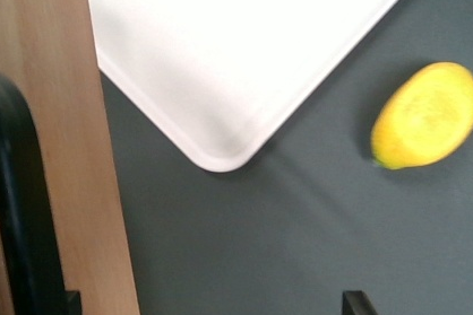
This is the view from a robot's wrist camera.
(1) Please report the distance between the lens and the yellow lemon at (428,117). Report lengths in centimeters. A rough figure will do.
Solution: 29cm
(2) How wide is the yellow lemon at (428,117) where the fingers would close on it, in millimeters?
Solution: 55mm
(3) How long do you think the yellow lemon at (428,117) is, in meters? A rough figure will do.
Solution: 0.08m
